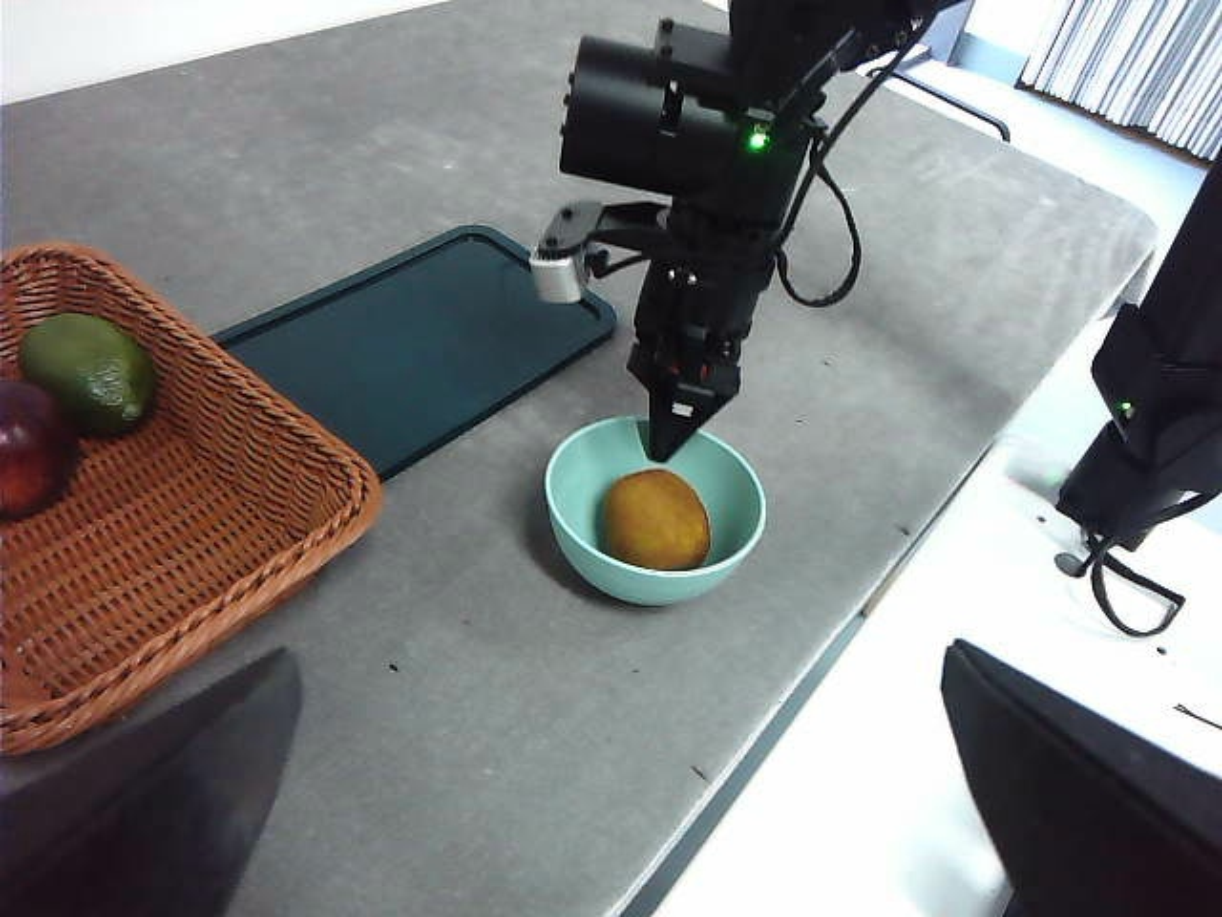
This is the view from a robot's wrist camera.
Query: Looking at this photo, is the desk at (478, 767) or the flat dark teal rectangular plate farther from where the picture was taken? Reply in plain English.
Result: The flat dark teal rectangular plate, I'd say.
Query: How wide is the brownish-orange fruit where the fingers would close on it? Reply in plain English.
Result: About 5.8 cm.
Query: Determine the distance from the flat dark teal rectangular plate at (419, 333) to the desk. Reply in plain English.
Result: Around 31.2 cm, point to point.
